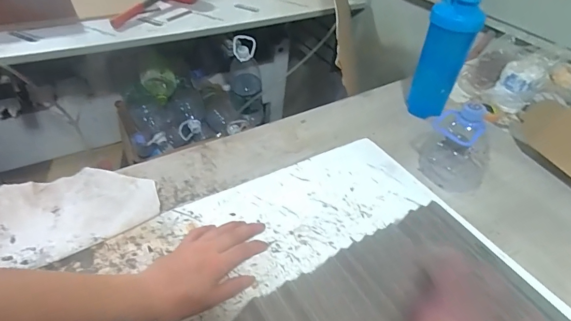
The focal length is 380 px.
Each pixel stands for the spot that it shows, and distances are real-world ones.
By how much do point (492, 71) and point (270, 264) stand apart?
0.667 metres

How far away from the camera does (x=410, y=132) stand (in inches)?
27.80

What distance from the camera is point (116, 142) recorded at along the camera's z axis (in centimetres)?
148.9

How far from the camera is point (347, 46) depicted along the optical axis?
137.3 cm

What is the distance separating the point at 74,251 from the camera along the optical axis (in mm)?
449

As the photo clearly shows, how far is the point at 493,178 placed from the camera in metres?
0.624

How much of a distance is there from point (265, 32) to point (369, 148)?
102.6 centimetres

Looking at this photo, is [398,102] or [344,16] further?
[344,16]

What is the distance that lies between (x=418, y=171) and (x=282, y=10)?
29.86 inches

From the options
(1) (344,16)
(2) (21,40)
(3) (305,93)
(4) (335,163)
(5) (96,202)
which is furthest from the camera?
(3) (305,93)

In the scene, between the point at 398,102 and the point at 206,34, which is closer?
the point at 398,102

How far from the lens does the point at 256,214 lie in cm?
52.5

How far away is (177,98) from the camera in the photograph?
135.9cm

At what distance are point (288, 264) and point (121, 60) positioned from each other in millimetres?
1110

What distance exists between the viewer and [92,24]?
1056 millimetres

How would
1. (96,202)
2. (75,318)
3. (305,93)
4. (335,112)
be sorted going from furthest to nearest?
(305,93) > (335,112) > (96,202) > (75,318)

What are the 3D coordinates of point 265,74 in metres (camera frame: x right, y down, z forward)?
(-0.085, -0.376, 1.636)

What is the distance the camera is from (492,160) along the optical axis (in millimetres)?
649

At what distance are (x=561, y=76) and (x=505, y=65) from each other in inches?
4.81

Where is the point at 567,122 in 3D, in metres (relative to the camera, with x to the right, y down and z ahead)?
(0.475, -0.065, 0.632)

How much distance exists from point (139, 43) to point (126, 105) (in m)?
0.365

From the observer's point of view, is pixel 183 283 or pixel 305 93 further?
pixel 305 93

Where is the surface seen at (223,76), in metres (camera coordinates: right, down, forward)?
(-0.269, -0.363, 1.625)
